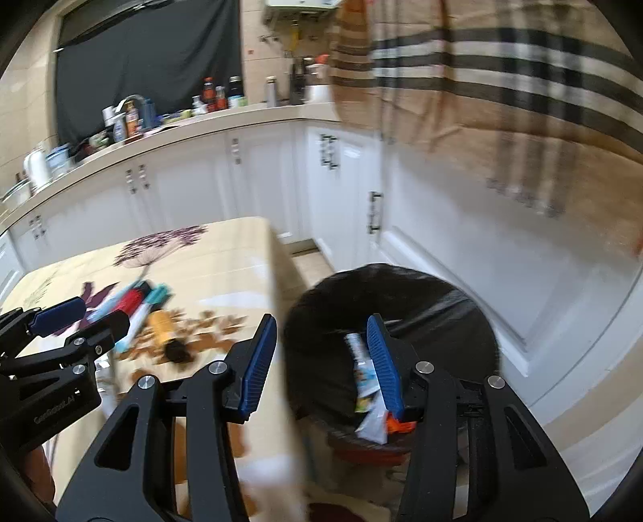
In camera coordinates, the spot at (279, 280) has a depth of 11.1in.
In terms of distance to the camera, between the black-lined bin seen at (442, 304) and the spot at (313, 174) the larger belongs to the spot at (313, 174).
The spot at (400, 397) lies at roughly 2.6in from the camera.
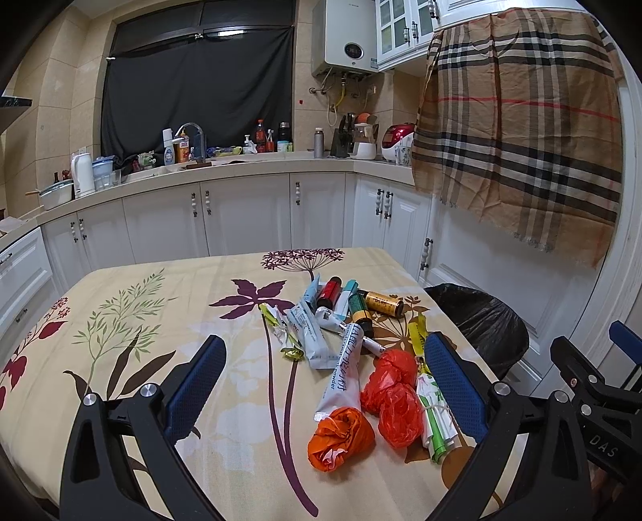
In camera coordinates, the spot at (210, 77) has a depth of 47.5in.
In terms of distance to the camera, between the crumpled orange plastic bag seen at (341, 439) and the spot at (156, 233) the larger belongs to the spot at (156, 233).
The spot at (303, 469) lies at roughly 5.8in from the camera.
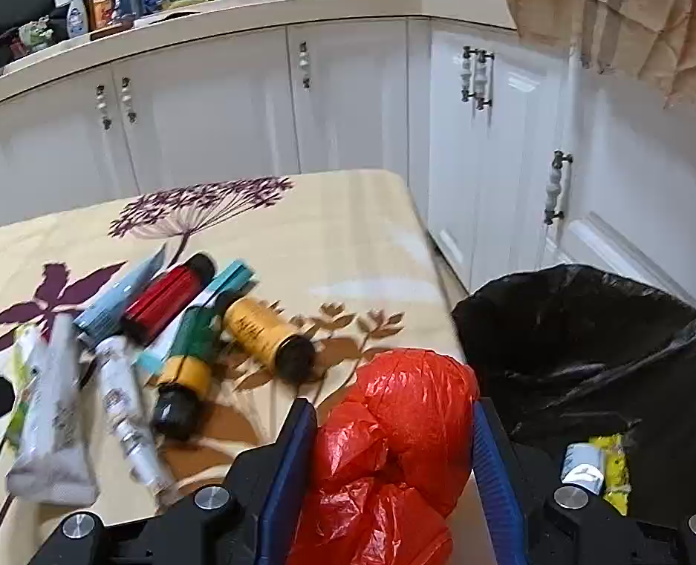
In camera coordinates, the black-lined trash bin seen at (616, 369) has a depth of 14.6in.
In terms of distance to the camera, between the spot at (166, 65) and the crumpled red plastic bag seen at (371, 532) the larger belongs to the spot at (166, 65).
The spot at (618, 303) lies at roughly 14.7in from the camera.
